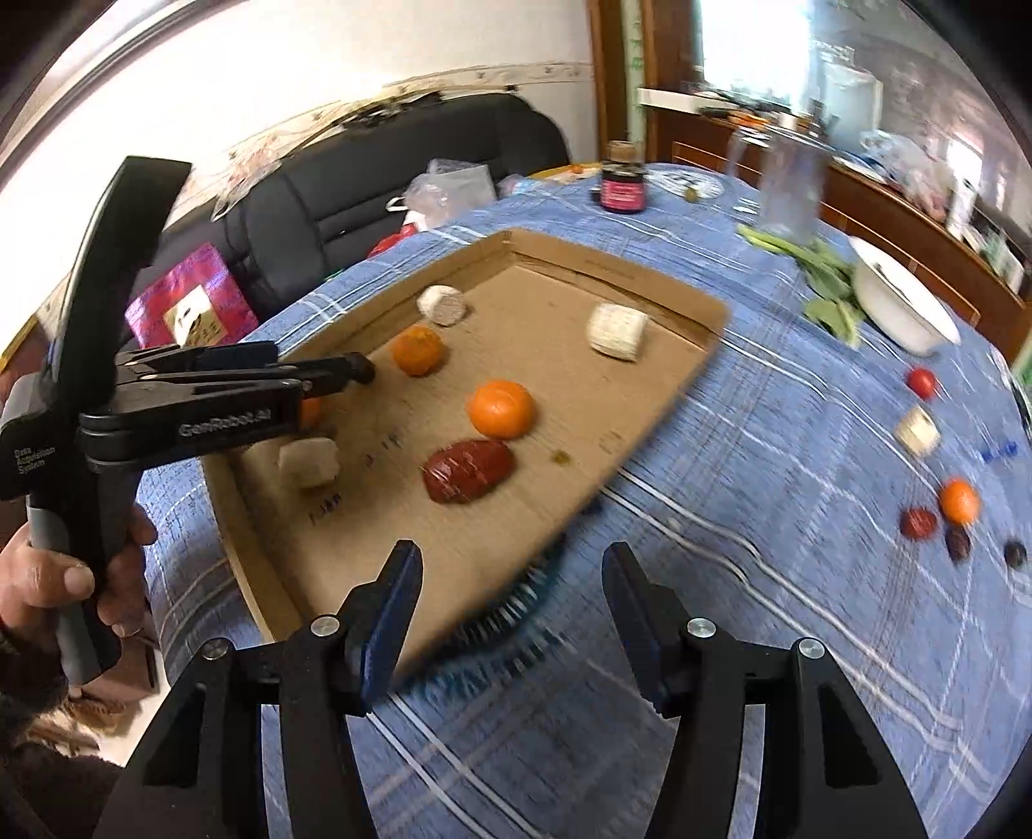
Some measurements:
Prompt: Compute the depth of the dark jar in camera coordinates.
Response: 36.3 cm

Prompt: Please tell me how long the dark red date at column 460, row 473 is.
Response: 4.4 cm

Prompt: Depth comparison between the dark red date at column 460, row 473 and the white chunk at column 614, row 327: which is farther?
Response: the white chunk

